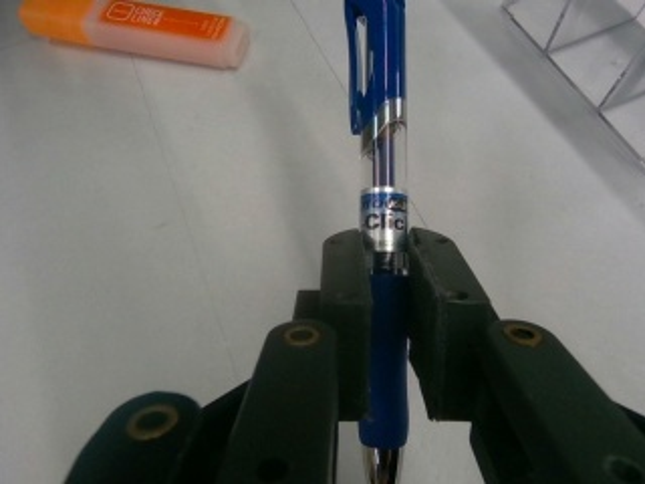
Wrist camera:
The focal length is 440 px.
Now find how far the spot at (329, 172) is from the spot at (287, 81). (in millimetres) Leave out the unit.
59
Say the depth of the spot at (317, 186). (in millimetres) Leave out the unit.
194
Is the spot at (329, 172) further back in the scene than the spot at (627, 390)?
yes
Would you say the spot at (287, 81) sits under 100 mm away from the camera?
no
